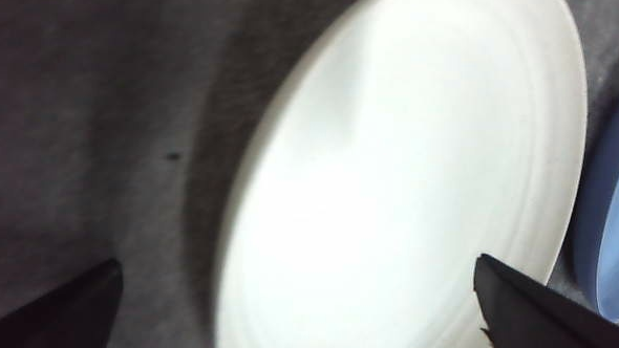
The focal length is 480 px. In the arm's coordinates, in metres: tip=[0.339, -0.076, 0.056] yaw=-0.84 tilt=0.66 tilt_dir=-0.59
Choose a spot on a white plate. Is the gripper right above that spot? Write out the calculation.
White plate: at (417, 147)
Spot straight below the gripper: (241, 233)
Error right in the image ≈ 0.084 m
Error up in the image ≈ 0.017 m
Image right, in the arm's axes = (cos(yaw), sin(yaw)) = (cos(-0.84), sin(-0.84)) = (0.667, -0.745)
Image up, in the arm's axes = (-sin(yaw), cos(yaw)) = (0.745, 0.667)
Move = error right × image right + error up × image up = 0.084 × (0.667, -0.745) + 0.017 × (0.745, 0.667) = (0.069, -0.051) m
Goal = tip + move = (0.339, -0.076) + (0.069, -0.051) = (0.408, -0.127) m
Distance to move = √(0.069² + (-0.051)²) = 0.086 m
Lined up (within 0.02 m)? 0.086 ≥ 0.02, so no
